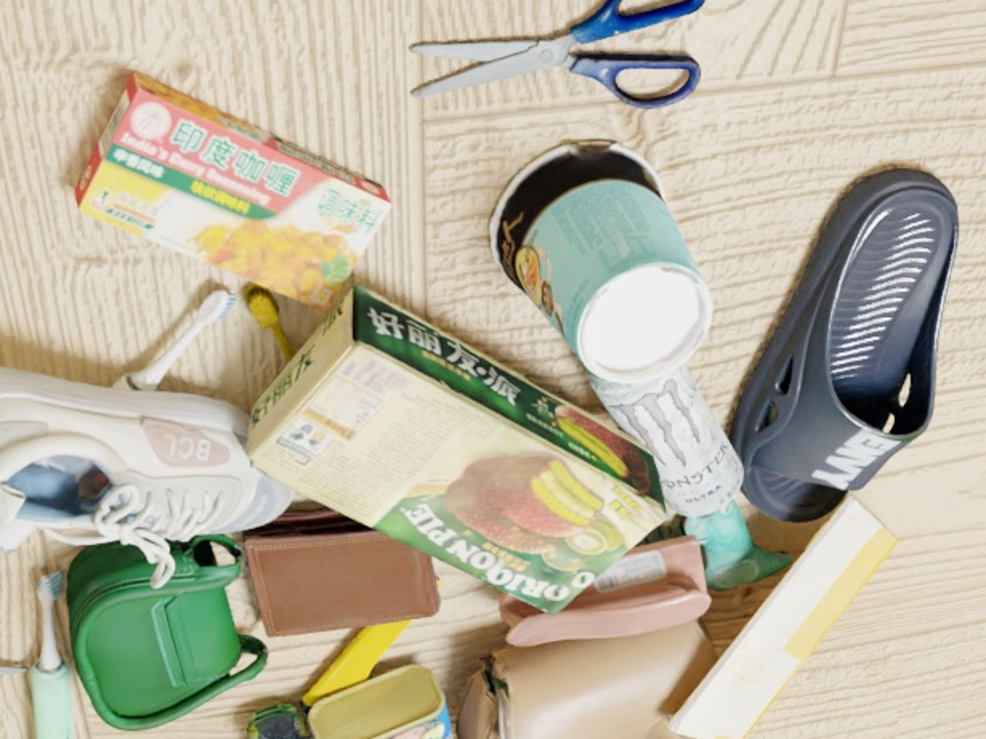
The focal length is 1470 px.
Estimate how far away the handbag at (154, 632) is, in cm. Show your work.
Edges: (70, 644), (266, 646)
Real size parallel to the image plane ≈ 12.7 cm
Size in the image = √((266 - 70)² + (646 - 644)²) = 196 px
Depth = focal length × real size / size in the image = 1470 × 12.7 / 196 = 95.2 cm
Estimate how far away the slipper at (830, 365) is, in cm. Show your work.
Edges: (944, 184), (774, 519)
Real size parallel to the image plane ≈ 24.7 cm
Size in the image = √((944 - 774)² + (519 - 184)²) = 376 px
Depth = focal length × real size / size in the image = 1470 × 24.7 / 376 = 96.6 cm
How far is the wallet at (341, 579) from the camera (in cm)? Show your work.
Edges: (246, 570), (435, 571)
Real size parallel to the image plane ≈ 12.6 cm
Size in the image = √((435 - 246)² + (571 - 570)²) = 189 px
Depth = focal length × real size / size in the image = 1470 × 12.6 / 189 = 98.0 cm
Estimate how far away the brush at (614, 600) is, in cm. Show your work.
Edges: (502, 619), (704, 569)
Real size parallel to the image plane ≈ 14.5 cm
Size in the image = √((704 - 502)² + (619 - 569)²) = 208 px
Depth = focal length × real size / size in the image = 1470 × 14.5 / 208 = 102.5 cm
